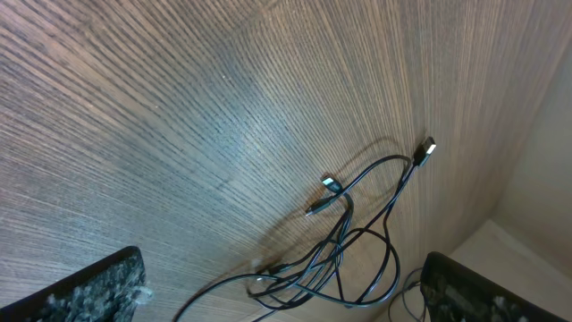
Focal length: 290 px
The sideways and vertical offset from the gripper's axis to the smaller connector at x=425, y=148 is 14.0 cm right and 4.3 cm down.
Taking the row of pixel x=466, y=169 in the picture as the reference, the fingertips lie below it.
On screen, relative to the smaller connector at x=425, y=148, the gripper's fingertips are lower.
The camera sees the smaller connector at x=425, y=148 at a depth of 29.0 cm.
